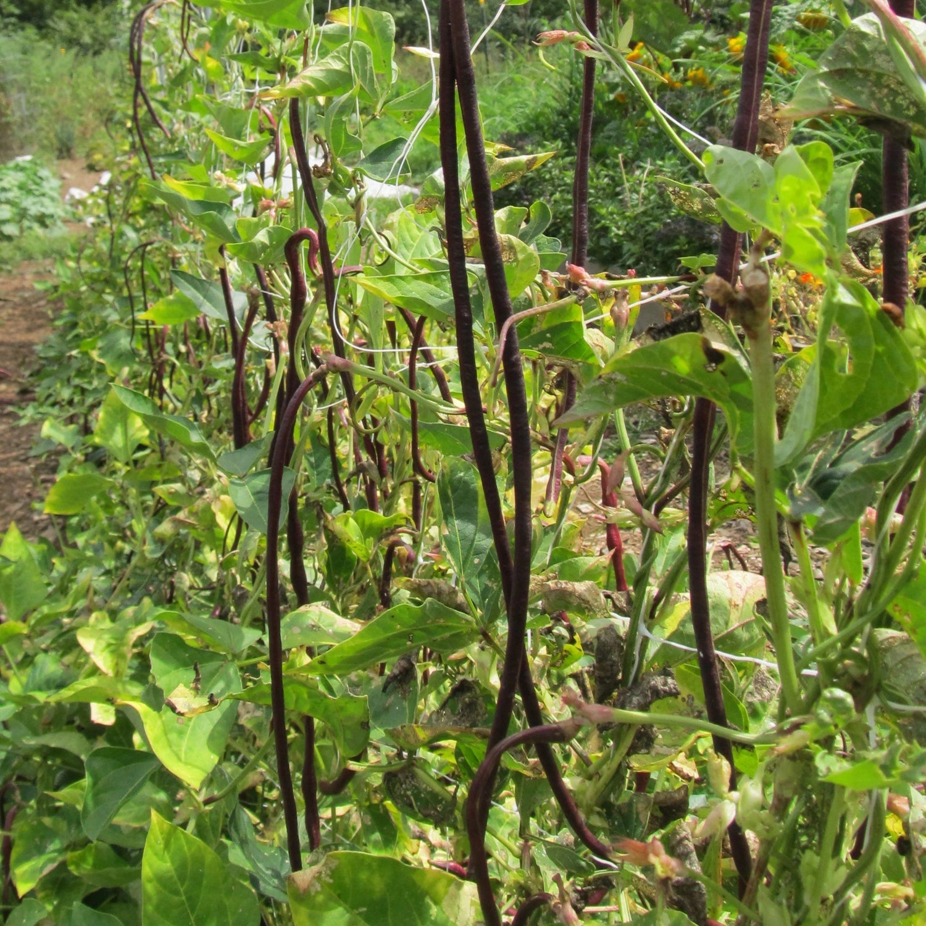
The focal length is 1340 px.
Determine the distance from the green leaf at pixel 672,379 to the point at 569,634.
About 47.1 cm
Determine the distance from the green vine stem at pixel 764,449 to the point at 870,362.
About 8.4 cm
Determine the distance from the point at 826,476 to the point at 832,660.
About 12.2 cm
